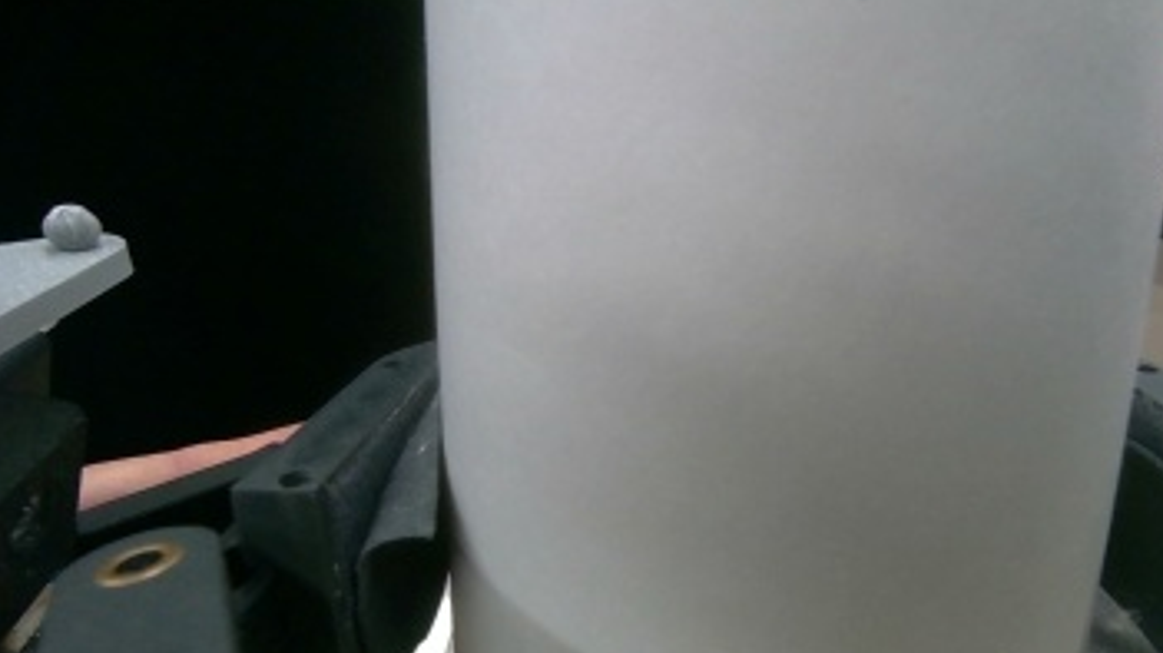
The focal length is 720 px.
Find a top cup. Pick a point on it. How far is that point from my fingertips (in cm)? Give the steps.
Where the fingertips would meet: pixel (744, 367), depth ≈ 11.2 cm
Top cup: pixel (816, 309), depth ≈ 5.2 cm
Forward = object depth - fingertip depth = 5.2 - 11.2 = -6.0 cm
Right of the fingertips ≈ 0.0 cm
Down from the fingertips ≈ -0.8 cm
Straight-line distance = √(forward² + right² + down²) = √((-6.0)² + 0.0² + (-0.8)²) = 6.1 cm
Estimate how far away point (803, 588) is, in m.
0.057
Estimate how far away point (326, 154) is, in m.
1.095
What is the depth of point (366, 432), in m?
0.073
